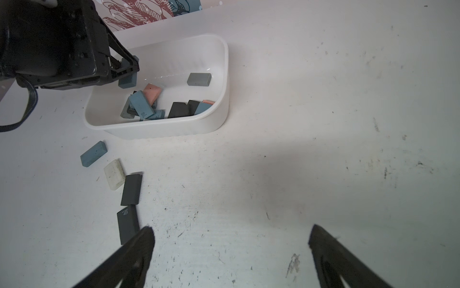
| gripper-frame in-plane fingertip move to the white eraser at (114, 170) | 202mm left; 76mm down |
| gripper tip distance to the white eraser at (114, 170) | 272mm |
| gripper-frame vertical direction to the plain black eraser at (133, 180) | Down |
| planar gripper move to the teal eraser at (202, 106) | 51mm left; 15mm up |
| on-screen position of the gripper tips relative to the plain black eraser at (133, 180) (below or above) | Below |
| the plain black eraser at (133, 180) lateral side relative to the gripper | Left |
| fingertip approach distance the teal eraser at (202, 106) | 214mm |
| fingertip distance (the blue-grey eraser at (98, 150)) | 328mm |
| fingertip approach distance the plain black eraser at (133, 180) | 145mm |
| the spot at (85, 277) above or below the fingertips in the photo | Below |
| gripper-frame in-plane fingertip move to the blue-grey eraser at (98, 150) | 252mm left; 60mm down |
